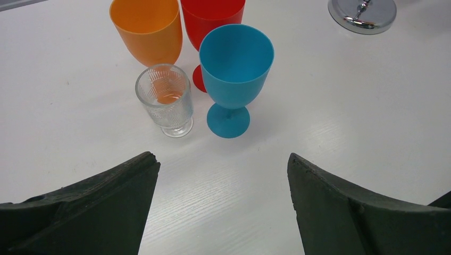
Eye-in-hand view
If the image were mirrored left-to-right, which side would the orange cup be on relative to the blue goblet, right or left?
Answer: right
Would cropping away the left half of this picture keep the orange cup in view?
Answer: no
